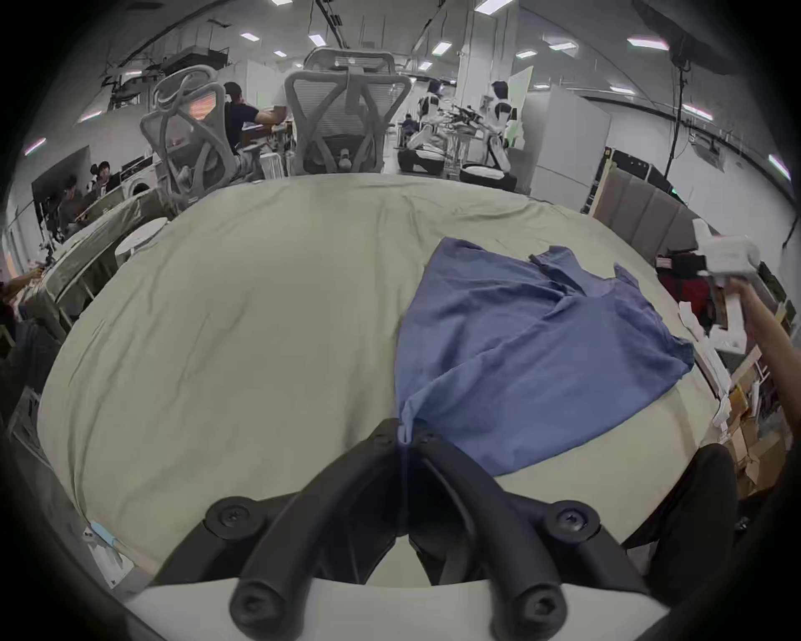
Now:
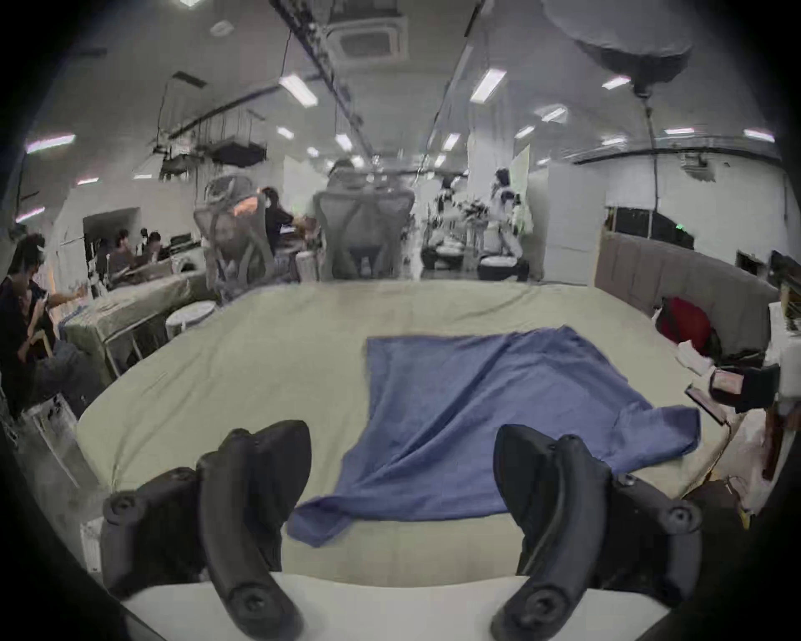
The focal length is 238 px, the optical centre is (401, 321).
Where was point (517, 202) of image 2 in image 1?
[512, 116]
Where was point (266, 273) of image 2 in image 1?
[226, 175]
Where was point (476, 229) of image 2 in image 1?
[461, 137]
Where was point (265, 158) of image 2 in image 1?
[226, 64]
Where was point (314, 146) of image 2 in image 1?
[282, 49]
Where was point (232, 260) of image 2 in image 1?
[185, 166]
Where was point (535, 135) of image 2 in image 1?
[537, 60]
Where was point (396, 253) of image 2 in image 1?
[381, 147]
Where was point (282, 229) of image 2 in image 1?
[244, 127]
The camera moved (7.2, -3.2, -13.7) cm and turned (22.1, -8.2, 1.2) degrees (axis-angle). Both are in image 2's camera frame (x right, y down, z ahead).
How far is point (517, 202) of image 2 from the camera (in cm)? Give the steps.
Match in image 1: (512, 116)
Lens distortion: too large to triangulate
Depth by eye ≈ 258.9 cm
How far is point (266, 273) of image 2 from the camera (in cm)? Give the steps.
Match in image 1: (226, 175)
Lens distortion: too large to triangulate
Depth by eye ≈ 132.5 cm
